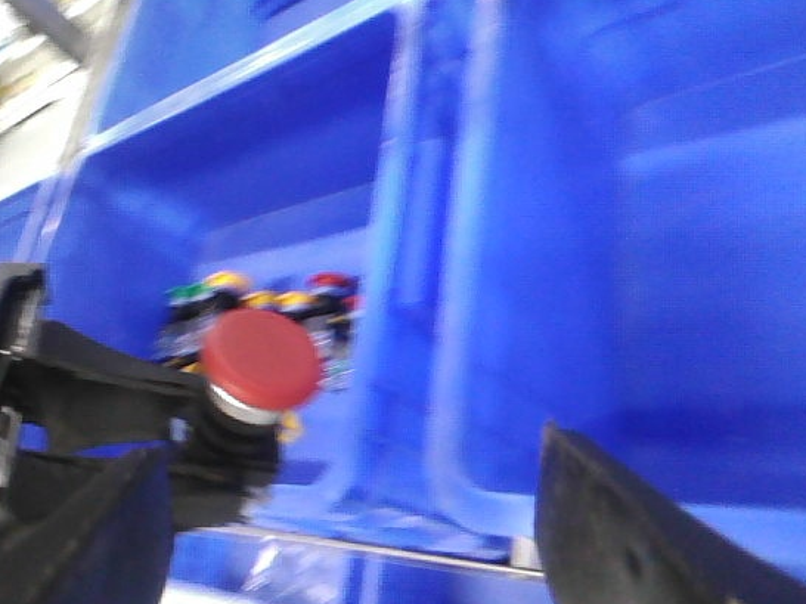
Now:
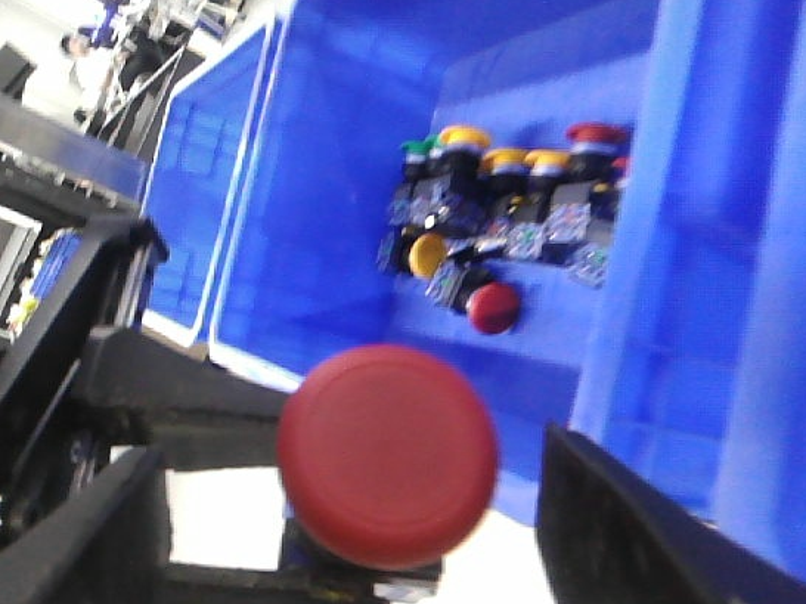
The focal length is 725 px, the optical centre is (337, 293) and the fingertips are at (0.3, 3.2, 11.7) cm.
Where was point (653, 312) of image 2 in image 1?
[386, 365]
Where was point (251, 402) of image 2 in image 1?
[144, 376]
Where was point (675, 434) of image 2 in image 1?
[401, 447]
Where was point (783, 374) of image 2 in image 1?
[459, 377]
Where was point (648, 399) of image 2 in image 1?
[386, 424]
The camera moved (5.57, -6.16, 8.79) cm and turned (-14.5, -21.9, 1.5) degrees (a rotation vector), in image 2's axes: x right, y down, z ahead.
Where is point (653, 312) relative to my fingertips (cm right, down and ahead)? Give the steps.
Same point in image 1: (386, 365)
Lens distortion: small
Corrected for the turn = (386, 365) rotated by (14.5, 21.9, -1.5) degrees = (690, 170)
Shift in y = 170 - 312 = -142 px
Pixels from centre = 170 - 293 = -123 px
Depth = (focal length * move down - pixels from centre * move ahead) / shift = (725 * (-6.16) - (-123) * 8.79) / (-142) = (-4466 - (-1081.17)) / (-142) = -3384.83 / (-142) = 23.8 cm
Right of the camera = (x - centre x) * depth / focal length = (653 - 337) * 23.8 / 725 = 10.4 cm
Down from the camera = (y - centre y) * depth / focal length = (312 - 293) * 23.8 / 725 = 0.6 cm
From the fingertips = (right, down, depth) - fingertips = (10.4, 0.6, 23.8) - (0.3, 3.2, 11.7) = (10.1, -2.6, 12.1) cm
Is that point where the fingertips would close? no
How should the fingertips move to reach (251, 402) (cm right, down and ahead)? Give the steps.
Same point in image 1: (144, 376)
Lens distortion: small
Corrected for the turn = (144, 376) rotated by (14.5, 21.9, -1.5) degrees = (427, 191)
Shift in y = 191 - 402 = -211 px
Pixels from centre = 191 - 293 = -102 px
Depth = (focal length * move down - pixels from centre * move ahead) / shift = (725 * (-6.16) - (-102) * 8.79) / (-211) = (-4466 - (-896.58)) / (-211) = -3569.42 / (-211) = 16.9 cm
Right of the camera = (x - centre x) * depth / focal length = (251 - 337) * 16.9 / 725 = -2.0 cm
Down from the camera = (y - centre y) * depth / focal length = (402 - 293) * 16.9 / 725 = 2.5 cm
From the fingertips = (right, down, depth) - fingertips = (-2.0, 2.5, 16.9) - (0.3, 3.2, 11.7) = (-2.3, -0.7, 5.2) cm
Is that point where the fingertips would close? no
